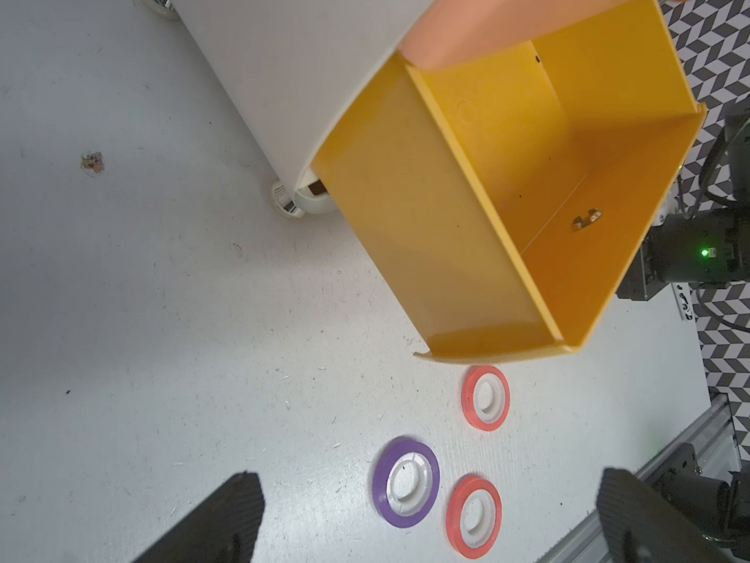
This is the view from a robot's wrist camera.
Estimate the vertical offset, in the gripper's own frame, from the end-effector axis to the yellow plastic drawer near (464, 159).
a: up by 7 cm b: down by 7 cm

a

From the fingertips, how far forward (along the gripper axis) is the yellow plastic drawer near (464, 159)?
a: 2 cm b: 4 cm c: 1 cm d: 6 cm

b

In this wrist-cam shot, is the yellow plastic drawer near (464, 159) on the left or the right side of the fingers?
a: right b: left

a

